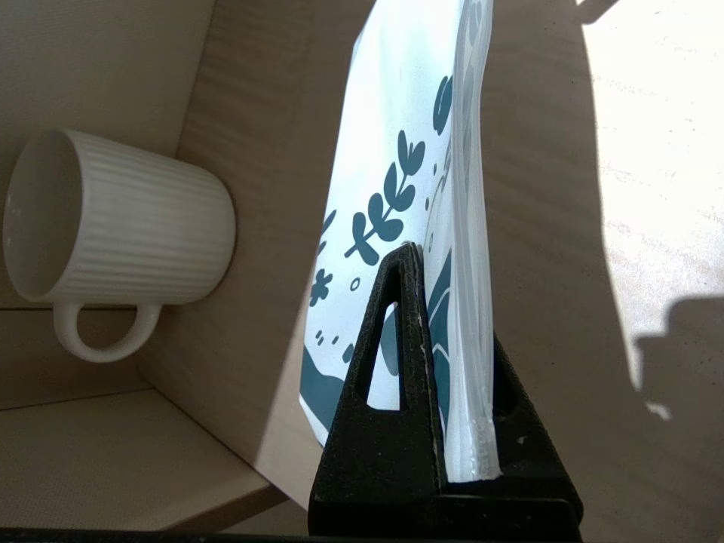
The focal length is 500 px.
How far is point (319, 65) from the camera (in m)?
0.276
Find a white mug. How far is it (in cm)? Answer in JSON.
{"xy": [119, 227], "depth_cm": 25.1}
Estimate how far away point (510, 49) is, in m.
0.215
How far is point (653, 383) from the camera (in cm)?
17.9
